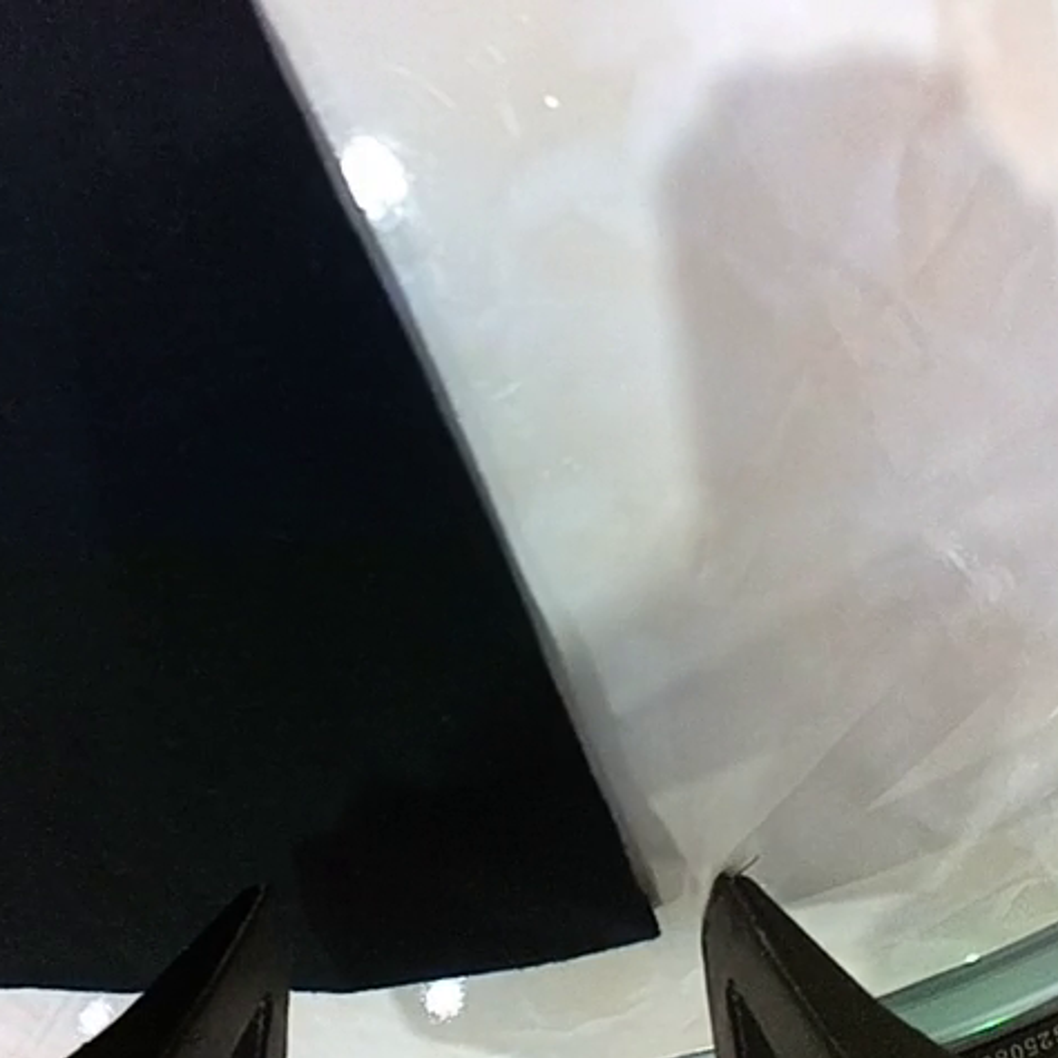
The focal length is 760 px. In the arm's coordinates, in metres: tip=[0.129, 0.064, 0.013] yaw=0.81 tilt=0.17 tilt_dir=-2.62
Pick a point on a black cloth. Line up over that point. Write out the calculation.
Black cloth: pixel (150, 619)
Spot straight below the gripper: (503, 894)
Error right in the image ≈ -0.045 m
Error up in the image ≈ 0.041 m
Image right, in the arm's axes = (cos(yaw), sin(yaw)) = (cos(0.81), sin(0.81)) = (0.689, 0.724)
Image up, in the arm's axes = (-sin(yaw), cos(yaw)) = (-0.724, 0.689)
Move = error right × image right + error up × image up = -0.045 × (0.689, 0.724) + 0.041 × (-0.724, 0.689) = (-0.061, -0.004) m
Goal = tip + move = (0.129, 0.064) + (-0.061, -0.004) = (0.068, 0.060) m
Distance to move = √((-0.061)² + (-0.004)²) = 0.061 m
Lined up before moving (within 0.02 m)? 0.061 ≥ 0.02, so no
